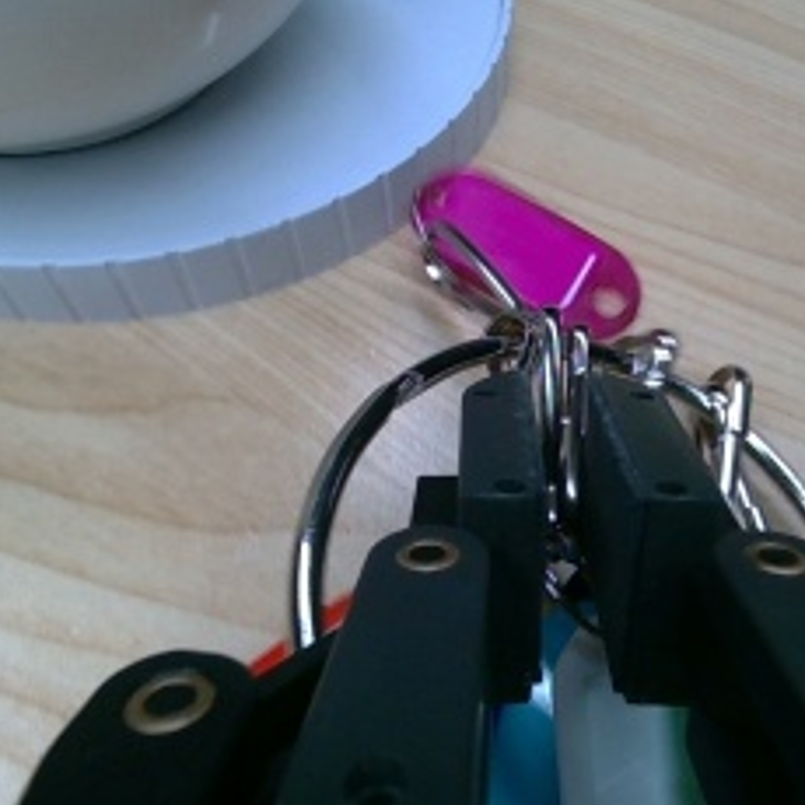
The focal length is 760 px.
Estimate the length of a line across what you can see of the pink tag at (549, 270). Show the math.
Actual span ~ 5.0 cm
Endpoints: (417, 195), (633, 318)
Apparent span = sqrt((633 - 417)**2 + (318 - 195)**2) = 249 px
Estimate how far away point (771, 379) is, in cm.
14.4
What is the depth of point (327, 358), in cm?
13.9
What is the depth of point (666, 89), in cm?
18.3
